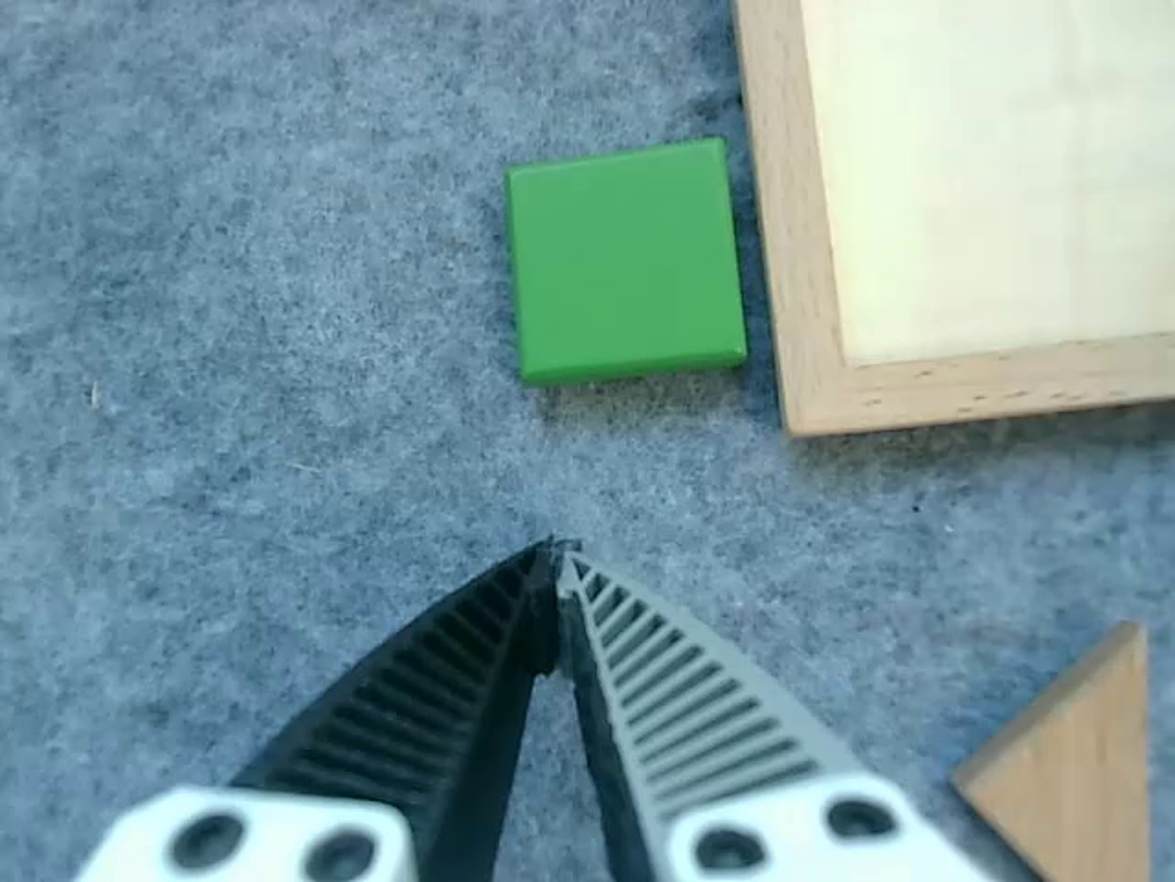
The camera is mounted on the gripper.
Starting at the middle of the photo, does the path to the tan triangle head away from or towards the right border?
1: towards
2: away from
1
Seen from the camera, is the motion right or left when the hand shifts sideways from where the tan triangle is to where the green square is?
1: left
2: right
1
